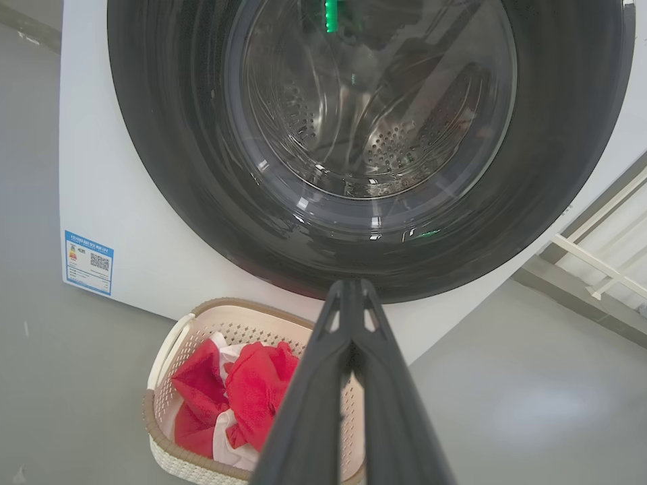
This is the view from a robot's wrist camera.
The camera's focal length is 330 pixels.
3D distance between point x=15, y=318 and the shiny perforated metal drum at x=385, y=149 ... 0.594 meters
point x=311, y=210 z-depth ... 0.458 meters
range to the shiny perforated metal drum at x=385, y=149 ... 0.423 meters
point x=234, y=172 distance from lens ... 0.405 meters
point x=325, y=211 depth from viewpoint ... 0.463 meters
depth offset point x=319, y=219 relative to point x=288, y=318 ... -0.089 meters
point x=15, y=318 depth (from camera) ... 0.508 meters
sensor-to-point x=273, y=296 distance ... 0.531 meters
